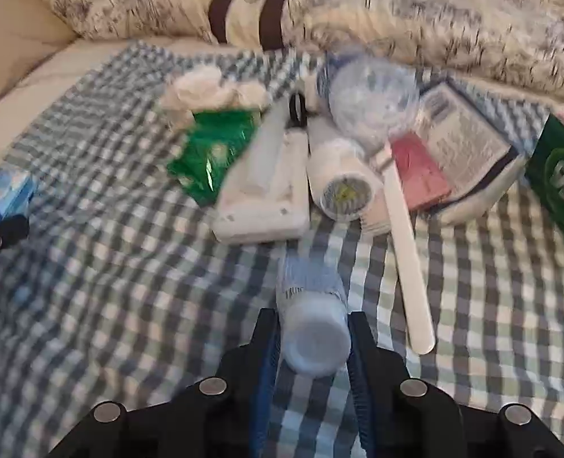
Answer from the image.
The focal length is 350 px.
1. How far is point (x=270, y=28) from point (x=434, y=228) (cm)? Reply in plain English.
That's roughly 36.3 cm.
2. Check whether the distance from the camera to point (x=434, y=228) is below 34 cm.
Yes
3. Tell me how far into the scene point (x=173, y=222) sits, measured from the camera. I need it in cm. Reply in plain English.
It's about 24.4 cm away.
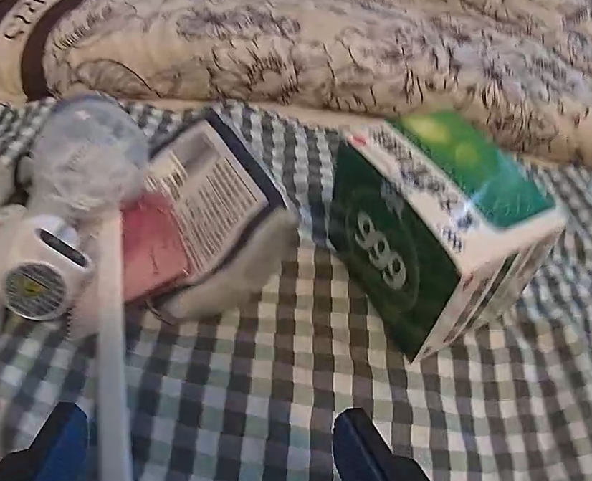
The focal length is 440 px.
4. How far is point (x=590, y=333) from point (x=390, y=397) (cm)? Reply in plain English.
That's roughly 15.7 cm.
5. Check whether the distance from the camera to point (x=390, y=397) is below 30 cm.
Yes
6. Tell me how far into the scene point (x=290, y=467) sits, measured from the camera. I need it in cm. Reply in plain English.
It's about 16.0 cm away.
